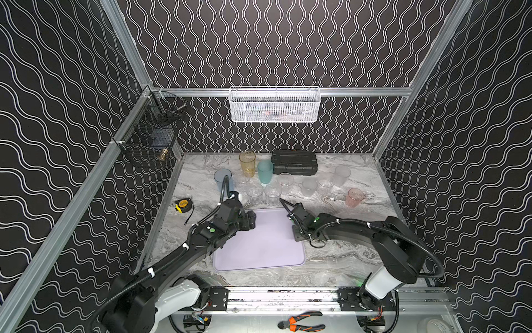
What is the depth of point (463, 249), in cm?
68.7
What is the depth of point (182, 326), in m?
0.700
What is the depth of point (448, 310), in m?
0.741
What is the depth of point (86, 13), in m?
0.624
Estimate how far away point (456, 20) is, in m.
0.726
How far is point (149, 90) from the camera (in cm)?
91.5
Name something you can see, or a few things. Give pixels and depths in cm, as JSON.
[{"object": "orange handled pliers", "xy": [290, 323], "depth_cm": 70.1}, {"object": "black wire basket", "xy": [148, 135], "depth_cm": 95.2}, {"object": "white round lid", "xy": [431, 325], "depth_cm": 71.4}, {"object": "yellow black tape measure", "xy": [183, 205], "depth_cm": 97.8}, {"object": "white wire basket", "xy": [268, 104], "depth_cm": 61.5}]
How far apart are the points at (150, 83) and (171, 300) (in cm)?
87.0
